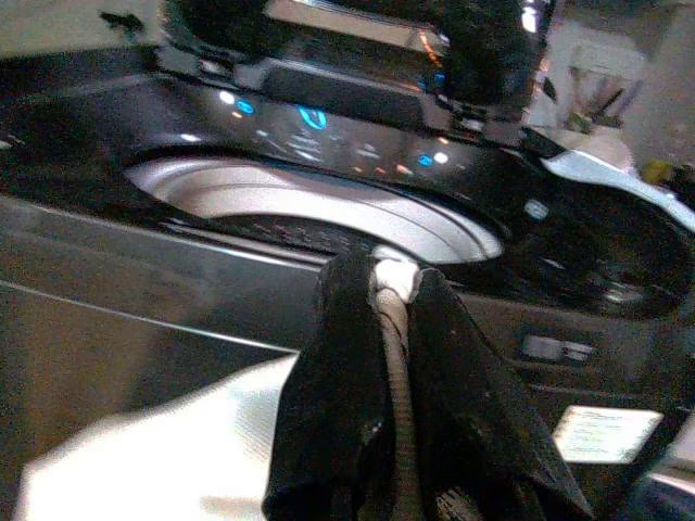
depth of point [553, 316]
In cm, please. 24.6
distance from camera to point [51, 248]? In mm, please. 228
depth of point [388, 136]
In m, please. 0.607
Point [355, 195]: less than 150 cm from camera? yep
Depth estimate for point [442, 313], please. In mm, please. 75
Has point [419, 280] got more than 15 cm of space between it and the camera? nope
